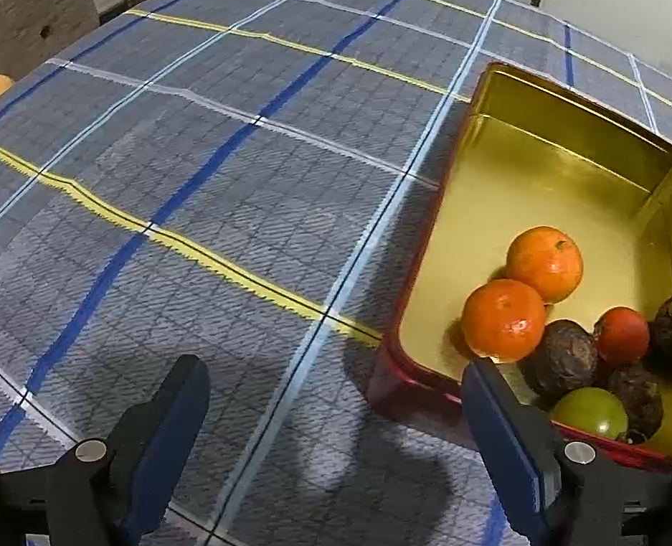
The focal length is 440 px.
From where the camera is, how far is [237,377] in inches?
7.06

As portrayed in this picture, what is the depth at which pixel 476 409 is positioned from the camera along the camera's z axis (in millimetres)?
101

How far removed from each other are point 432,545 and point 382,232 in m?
0.155

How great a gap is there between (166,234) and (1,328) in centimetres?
10.3

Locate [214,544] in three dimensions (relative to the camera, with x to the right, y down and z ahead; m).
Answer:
(-0.045, 0.103, 0.139)

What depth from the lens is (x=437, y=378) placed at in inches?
5.46

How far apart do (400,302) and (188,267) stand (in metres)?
0.108

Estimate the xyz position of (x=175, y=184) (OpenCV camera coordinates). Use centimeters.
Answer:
(-9.2, -5.0, 23.6)

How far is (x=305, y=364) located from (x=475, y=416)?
97 millimetres

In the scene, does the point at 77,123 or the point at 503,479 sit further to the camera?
the point at 77,123

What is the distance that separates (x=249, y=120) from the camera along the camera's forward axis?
27.3cm

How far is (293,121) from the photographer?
0.909 ft

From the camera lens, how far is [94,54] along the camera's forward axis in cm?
31.5

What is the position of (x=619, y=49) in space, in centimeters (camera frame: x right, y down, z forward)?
(40.1, -30.6, 46.5)

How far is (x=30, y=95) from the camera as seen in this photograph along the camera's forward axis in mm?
278

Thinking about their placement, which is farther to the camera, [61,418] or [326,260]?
[326,260]

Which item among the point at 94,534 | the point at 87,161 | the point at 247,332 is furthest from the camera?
the point at 87,161

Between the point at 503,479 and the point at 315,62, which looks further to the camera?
the point at 315,62

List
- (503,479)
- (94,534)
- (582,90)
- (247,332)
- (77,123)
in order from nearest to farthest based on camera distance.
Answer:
(94,534)
(503,479)
(247,332)
(77,123)
(582,90)

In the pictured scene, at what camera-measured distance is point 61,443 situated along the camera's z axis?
0.150 metres

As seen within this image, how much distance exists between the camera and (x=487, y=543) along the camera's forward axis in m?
0.147

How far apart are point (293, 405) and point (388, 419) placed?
4.0cm

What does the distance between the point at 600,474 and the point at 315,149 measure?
0.236m
